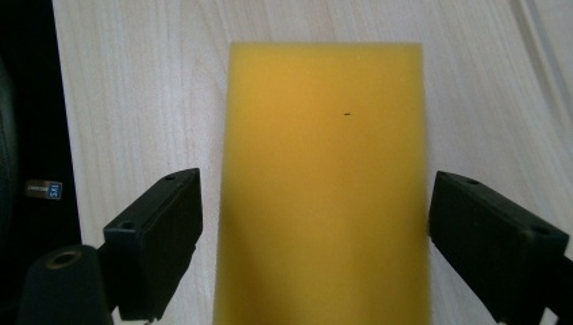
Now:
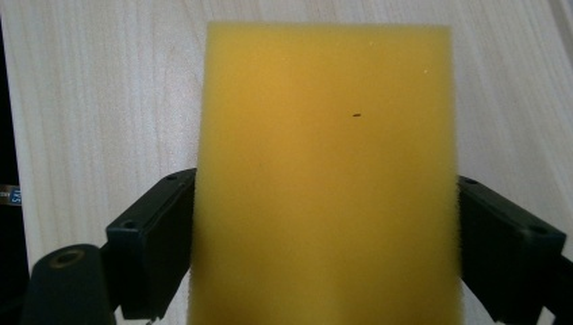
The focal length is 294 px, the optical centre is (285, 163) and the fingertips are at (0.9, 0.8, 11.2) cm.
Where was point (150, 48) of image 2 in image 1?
[179, 60]
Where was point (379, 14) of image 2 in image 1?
[370, 30]
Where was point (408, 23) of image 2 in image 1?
[389, 41]
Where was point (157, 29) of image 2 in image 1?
[184, 45]
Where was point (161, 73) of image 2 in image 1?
[188, 81]
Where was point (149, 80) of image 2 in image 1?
[178, 87]
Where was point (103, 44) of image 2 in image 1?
[140, 57]
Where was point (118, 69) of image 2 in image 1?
[152, 78]
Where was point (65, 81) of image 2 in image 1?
[109, 90]
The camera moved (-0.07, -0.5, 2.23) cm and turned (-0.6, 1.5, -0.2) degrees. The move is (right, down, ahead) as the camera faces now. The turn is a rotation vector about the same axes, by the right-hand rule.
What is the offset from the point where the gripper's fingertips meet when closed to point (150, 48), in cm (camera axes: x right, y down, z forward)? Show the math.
In image 1: (179, 60)
Lens distortion: small
With the camera's turn undone = (179, 60) rotated by (0.6, -1.5, 0.2) degrees = (170, 55)
Disparity in x = 170 - 150 = 20 px
Pixels from centre = 170 - 285 = -115 px
Depth = (focal length * move right - pixels from centre * move ahead) / disparity = (294 * (-0.07) - (-115) * 2.23) / 20 = (-20.58 - (-256.45)) / 20 = 235.87 / 20 = 11.8 cm
Right of the camera = (x - centre x) * depth / focal length = (150 - 285) * 11.8 / 294 = -5.4 cm
Down from the camera = (y - centre y) * depth / focal length = (48 - 163) * 11.8 / 294 = -4.6 cm
Offset = (right, down, depth) - fingertips = (-5.4, -4.6, 11.8) - (0.9, 0.8, 11.2) = (-6.3, -5.4, 0.6) cm
Between the fingers? no
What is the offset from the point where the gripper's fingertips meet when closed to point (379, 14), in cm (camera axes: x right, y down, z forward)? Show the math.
In image 1: (370, 30)
Lens distortion: small
With the camera's turn undone = (370, 30) rotated by (0.6, -1.5, 0.2) degrees = (363, 28)
Disparity in x = 363 - 379 = -16 px
Pixels from centre = 363 - 285 = 78 px
Depth = (focal length * move right - pixels from centre * move ahead) / disparity = (294 * (-0.07) - 78 * 2.23) / (-16) = (-20.58 - 173.94) / (-16) = -194.52 / (-16) = 12.2 cm
Right of the camera = (x - centre x) * depth / focal length = (379 - 285) * 12.2 / 294 = 3.9 cm
Down from the camera = (y - centre y) * depth / focal length = (14 - 163) * 12.2 / 294 = -6.2 cm
Offset = (right, down, depth) - fingertips = (3.9, -6.2, 12.2) - (0.9, 0.8, 11.2) = (3.0, -7.0, 1.0) cm
Between the fingers? no
